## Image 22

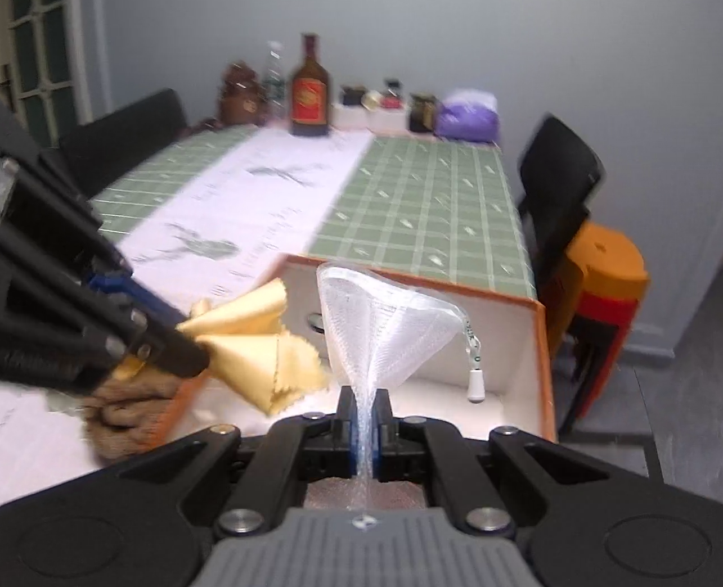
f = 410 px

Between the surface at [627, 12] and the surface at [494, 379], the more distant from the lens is the surface at [627, 12].
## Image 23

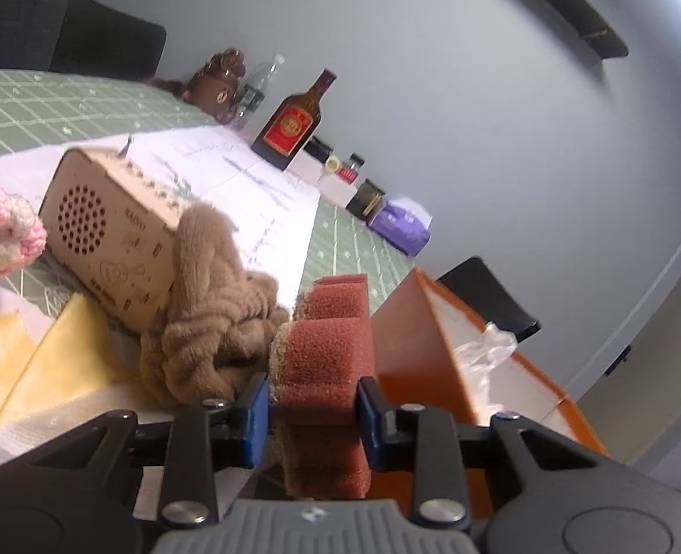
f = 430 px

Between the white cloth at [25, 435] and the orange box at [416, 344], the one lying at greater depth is the orange box.
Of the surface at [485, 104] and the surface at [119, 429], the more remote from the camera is the surface at [485, 104].
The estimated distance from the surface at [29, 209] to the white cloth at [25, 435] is 94 millimeters.
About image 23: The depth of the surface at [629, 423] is 2043 millimeters.
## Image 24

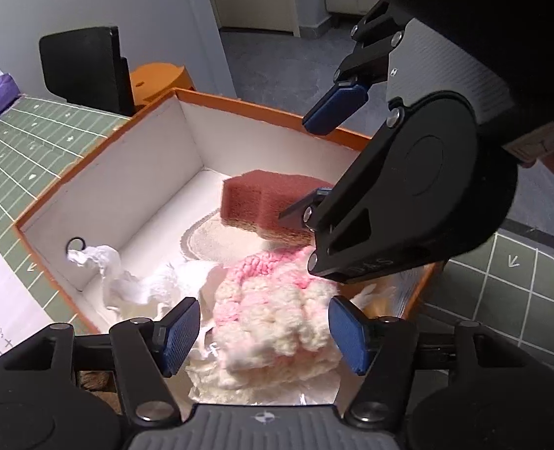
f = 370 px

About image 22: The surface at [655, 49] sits 767 millimeters from the camera.
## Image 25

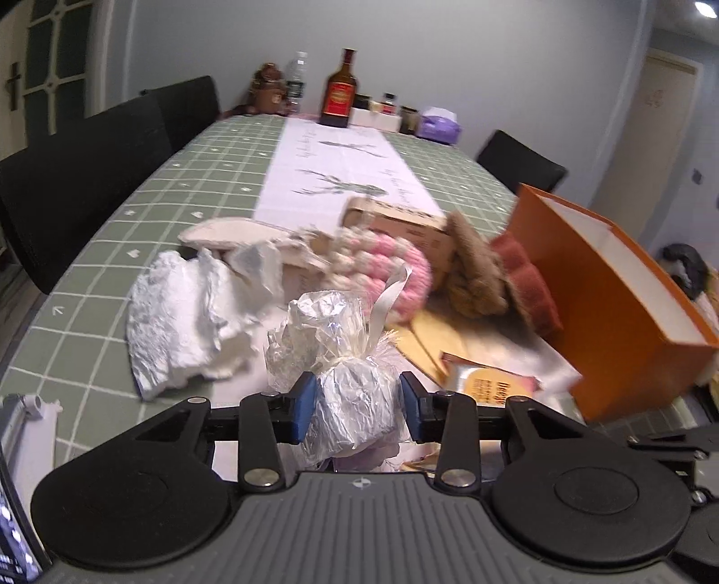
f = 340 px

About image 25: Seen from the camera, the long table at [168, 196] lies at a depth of 409 millimeters.
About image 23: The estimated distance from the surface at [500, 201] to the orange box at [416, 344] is 1063 millimeters.
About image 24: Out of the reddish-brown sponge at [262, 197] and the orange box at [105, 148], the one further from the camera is the orange box.
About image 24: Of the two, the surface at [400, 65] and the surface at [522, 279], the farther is the surface at [522, 279].
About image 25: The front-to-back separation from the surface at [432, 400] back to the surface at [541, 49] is 803 millimeters.
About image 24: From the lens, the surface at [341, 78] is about 177 millimeters away.
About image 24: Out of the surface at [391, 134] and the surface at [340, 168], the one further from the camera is the surface at [340, 168].
